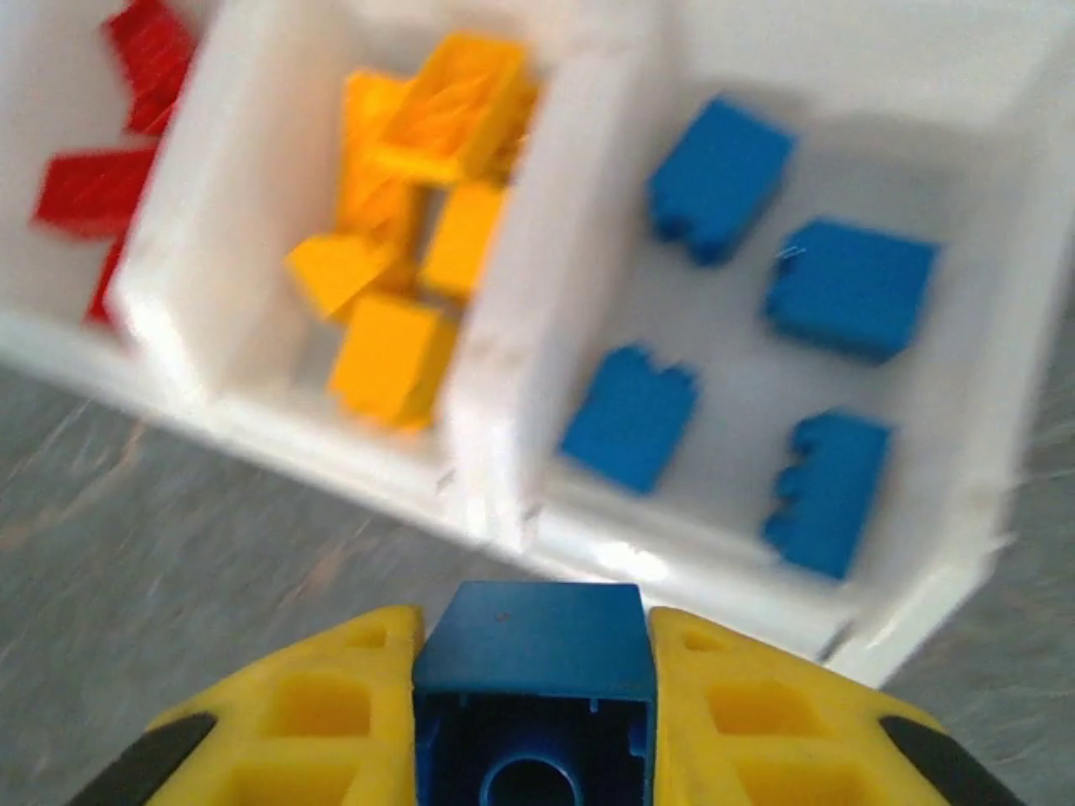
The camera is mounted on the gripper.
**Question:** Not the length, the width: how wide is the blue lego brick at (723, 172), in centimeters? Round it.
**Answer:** 3 centimeters

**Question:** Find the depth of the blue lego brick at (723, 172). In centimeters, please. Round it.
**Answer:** 21 centimeters

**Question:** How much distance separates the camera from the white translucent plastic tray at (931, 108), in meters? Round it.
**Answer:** 0.20 meters

